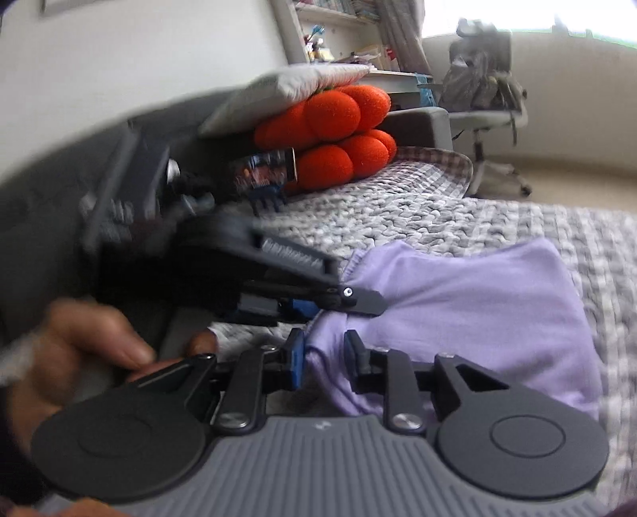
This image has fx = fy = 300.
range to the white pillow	569mm
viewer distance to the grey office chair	1168mm
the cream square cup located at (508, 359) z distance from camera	Not visible
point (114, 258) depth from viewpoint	115mm
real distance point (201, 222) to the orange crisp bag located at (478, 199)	No orange crisp bag in this image
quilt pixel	(398, 207)
